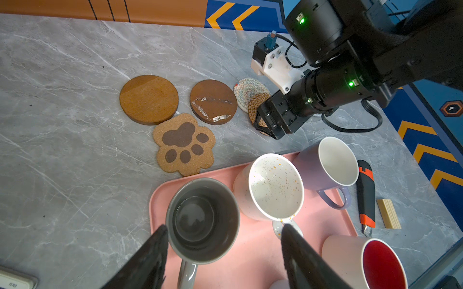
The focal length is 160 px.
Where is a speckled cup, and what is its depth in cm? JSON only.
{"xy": [275, 186], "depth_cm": 30.6}
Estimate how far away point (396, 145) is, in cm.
50.2
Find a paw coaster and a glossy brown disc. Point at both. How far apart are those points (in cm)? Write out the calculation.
Paw coaster: pixel (184, 145), depth ≈ 31.7 cm
Glossy brown disc: pixel (213, 101), depth ≈ 36.7 cm
Gap across the image ≈ 10.5 cm
Depth gap = 36.7 - 31.7 = 5.0 cm
Distance = √(gap across the image² + depth gap²) = √(10.5² + 5.0²) = 11.6 cm
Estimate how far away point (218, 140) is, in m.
0.347
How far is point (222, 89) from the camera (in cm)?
38.6
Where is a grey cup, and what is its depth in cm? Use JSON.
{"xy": [202, 217], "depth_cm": 27.5}
